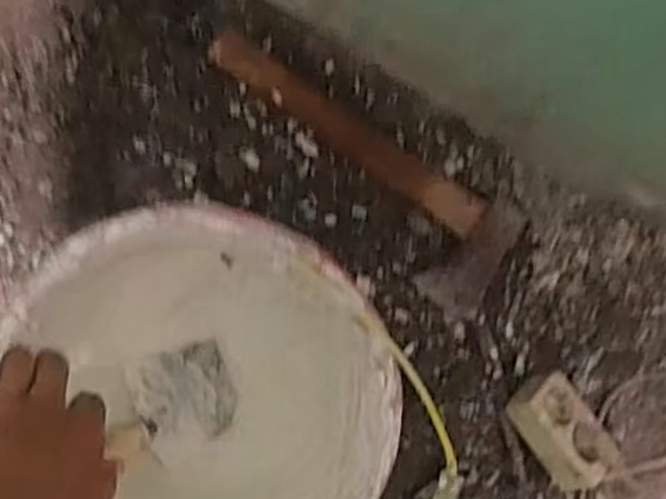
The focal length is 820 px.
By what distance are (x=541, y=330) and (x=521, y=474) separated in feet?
0.473

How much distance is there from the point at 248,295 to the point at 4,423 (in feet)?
0.939

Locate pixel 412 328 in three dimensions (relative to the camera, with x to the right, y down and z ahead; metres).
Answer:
(0.078, 0.077, 0.802)

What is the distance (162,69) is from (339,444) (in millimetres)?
367

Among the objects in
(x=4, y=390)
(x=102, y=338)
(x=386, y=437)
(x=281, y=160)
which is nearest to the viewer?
(x=4, y=390)

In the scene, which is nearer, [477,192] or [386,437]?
[386,437]

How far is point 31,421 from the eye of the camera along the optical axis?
18.94 inches

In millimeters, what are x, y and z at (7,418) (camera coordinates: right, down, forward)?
(-188, 97, 473)

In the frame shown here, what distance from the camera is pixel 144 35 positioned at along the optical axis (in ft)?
2.403

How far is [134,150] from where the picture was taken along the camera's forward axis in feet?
2.488

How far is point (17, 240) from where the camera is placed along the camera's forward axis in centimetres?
75.5

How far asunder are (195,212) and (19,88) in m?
0.243

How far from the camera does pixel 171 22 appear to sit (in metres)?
0.740

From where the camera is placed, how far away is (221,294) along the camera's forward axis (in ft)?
2.378

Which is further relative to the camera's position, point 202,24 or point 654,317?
point 654,317

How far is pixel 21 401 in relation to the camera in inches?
19.02

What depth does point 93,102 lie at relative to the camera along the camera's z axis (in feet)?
2.398

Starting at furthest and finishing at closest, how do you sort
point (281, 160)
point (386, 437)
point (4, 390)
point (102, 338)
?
1. point (281, 160)
2. point (102, 338)
3. point (386, 437)
4. point (4, 390)

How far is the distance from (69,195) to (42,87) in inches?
3.92

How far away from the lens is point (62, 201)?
2.455 ft

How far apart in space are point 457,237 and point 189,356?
0.278 meters

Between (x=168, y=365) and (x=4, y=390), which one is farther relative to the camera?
(x=168, y=365)

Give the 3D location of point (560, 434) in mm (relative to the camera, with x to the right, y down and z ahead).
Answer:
(216, 176, 782)
